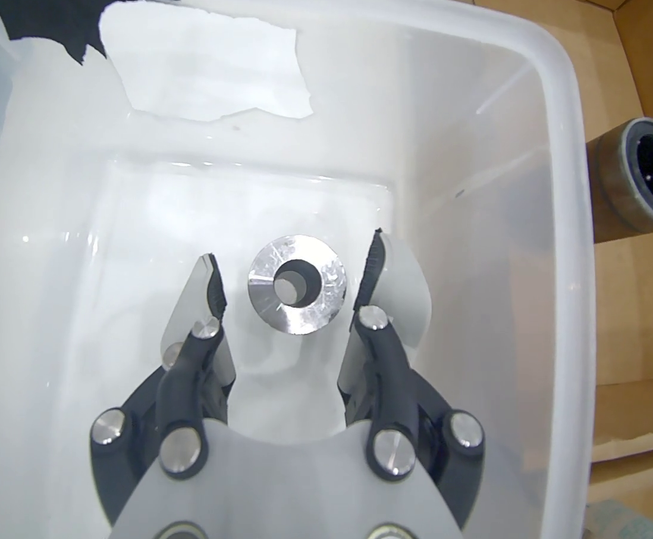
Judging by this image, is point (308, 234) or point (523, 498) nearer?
point (523, 498)

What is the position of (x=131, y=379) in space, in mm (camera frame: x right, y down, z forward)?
(-102, 57, 141)

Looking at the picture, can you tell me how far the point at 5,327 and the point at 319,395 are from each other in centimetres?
15.3

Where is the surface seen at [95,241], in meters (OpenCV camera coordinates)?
(-0.127, -0.015, 0.143)

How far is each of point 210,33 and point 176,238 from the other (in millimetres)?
103

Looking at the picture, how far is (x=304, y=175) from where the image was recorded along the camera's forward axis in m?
0.17

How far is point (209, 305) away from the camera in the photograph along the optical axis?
95mm

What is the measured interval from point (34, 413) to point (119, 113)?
0.493 feet

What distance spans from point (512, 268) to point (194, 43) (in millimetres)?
125

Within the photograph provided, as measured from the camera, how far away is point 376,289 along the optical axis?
0.330ft

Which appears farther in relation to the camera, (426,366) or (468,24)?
(426,366)

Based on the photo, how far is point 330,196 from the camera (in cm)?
16.7

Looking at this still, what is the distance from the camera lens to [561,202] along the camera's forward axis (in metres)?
0.08

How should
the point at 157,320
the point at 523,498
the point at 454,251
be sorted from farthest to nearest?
1. the point at 157,320
2. the point at 454,251
3. the point at 523,498

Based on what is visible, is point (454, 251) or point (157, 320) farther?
point (157, 320)

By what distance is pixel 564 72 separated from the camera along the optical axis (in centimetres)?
8.0

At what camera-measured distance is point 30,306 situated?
0.396 ft

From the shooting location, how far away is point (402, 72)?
0.311 feet

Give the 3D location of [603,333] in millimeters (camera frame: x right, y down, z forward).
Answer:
(176, 41, 184)

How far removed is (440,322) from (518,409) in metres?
0.05

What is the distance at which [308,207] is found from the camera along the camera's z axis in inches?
6.48

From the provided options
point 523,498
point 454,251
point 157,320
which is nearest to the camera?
point 523,498

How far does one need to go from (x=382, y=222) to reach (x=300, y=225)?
0.05m
